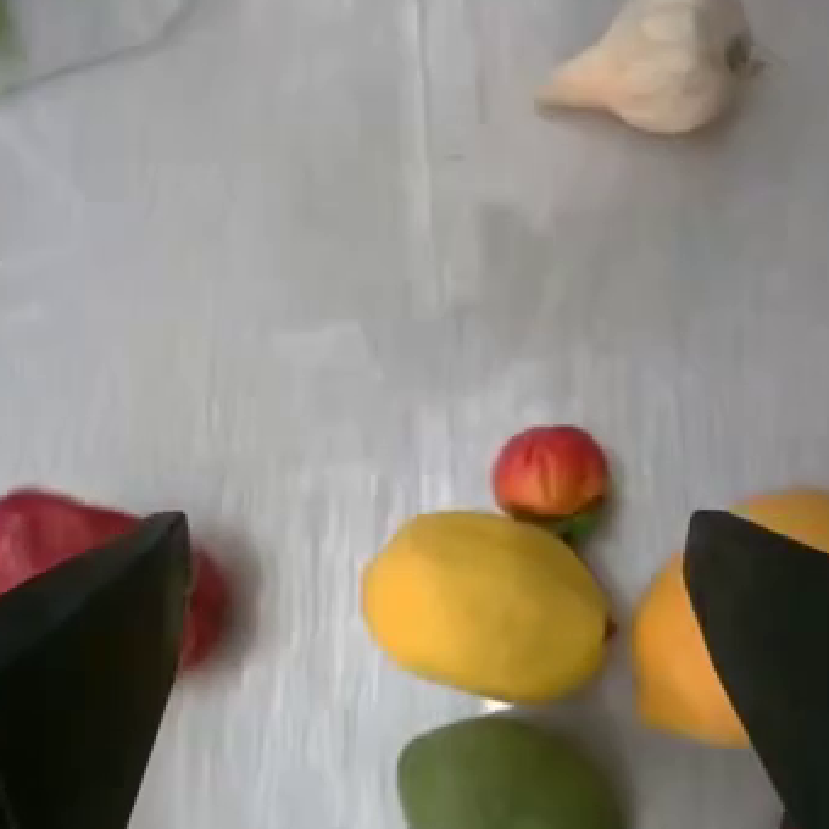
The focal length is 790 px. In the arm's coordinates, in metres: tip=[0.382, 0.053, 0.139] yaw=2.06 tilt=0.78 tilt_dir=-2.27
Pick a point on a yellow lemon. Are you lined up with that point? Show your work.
Yellow lemon: at (486, 610)
Where the gripper would land, going straight down: (549, 623)
Error right in the picture: about -0.015 m
Error up in the picture: about 0.004 m
Picture right, in the arm's axes = (cos(yaw), sin(yaw)) = (cos(2.06), sin(2.06)) = (-0.470, 0.883)
Picture up, in the arm's axes = (-sin(yaw), cos(yaw)) = (-0.883, -0.470)
Move = error right * picture right + error up * picture up = -0.015 * (-0.470, 0.883) + 0.004 * (-0.883, -0.470) = (0.004, -0.015) m
New position = tip + move = (0.382, 0.053) + (0.004, -0.015) = (0.386, 0.038) m
Distance to move = sqrt(0.004^2 + (-0.015)^2) = 0.016 m
Lined up (within 0.02 m)? 0.016 < 0.02, so yes
